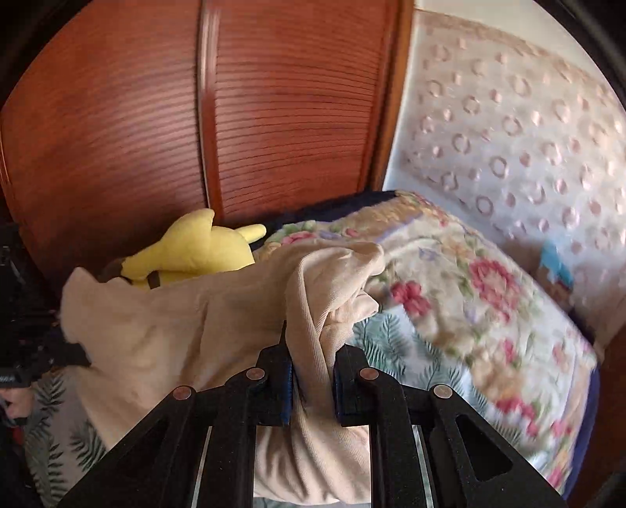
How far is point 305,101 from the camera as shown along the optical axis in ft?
2.027

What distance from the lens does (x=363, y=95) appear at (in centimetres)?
71.3

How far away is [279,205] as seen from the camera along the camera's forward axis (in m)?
0.826

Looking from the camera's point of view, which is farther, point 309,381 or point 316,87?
point 316,87

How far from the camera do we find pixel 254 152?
637mm

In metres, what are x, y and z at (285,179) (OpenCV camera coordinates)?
(-0.090, -0.295, 0.768)

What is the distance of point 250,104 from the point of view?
52.6cm

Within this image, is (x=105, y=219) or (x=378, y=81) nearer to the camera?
(x=105, y=219)

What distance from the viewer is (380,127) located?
2.830 ft

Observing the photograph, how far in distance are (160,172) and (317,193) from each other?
1.892ft

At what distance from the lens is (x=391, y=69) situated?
0.675 meters

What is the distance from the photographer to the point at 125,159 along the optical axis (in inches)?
15.35

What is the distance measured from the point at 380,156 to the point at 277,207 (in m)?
0.508

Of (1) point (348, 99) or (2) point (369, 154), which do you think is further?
(2) point (369, 154)

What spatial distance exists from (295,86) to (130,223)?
0.587 meters

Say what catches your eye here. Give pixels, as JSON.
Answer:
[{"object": "flowered quilt", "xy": [489, 312]}, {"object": "beige ribbed knit garment", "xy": [188, 312]}]

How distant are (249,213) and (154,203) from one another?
317 millimetres

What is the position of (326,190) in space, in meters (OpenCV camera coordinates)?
(0.054, -0.303, 0.922)
